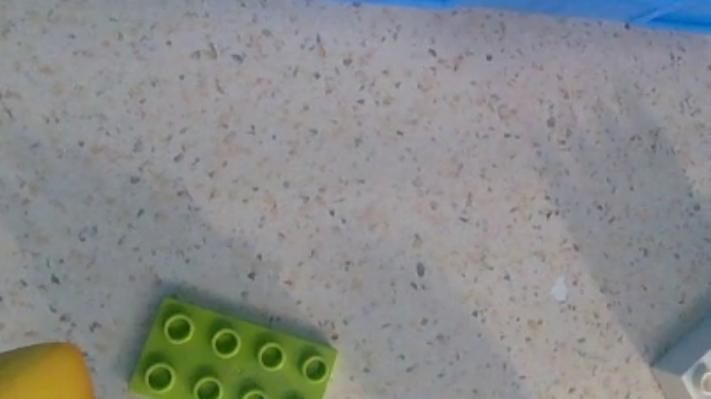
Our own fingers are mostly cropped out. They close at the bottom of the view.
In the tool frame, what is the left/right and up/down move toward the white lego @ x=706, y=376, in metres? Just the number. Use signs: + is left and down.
[-0.119, 0.147]
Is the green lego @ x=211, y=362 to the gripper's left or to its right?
left
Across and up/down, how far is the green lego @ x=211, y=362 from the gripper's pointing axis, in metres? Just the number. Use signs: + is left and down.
[0.069, 0.099]
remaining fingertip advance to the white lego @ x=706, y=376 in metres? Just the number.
0.142
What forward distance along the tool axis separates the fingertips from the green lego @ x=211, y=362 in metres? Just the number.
0.099
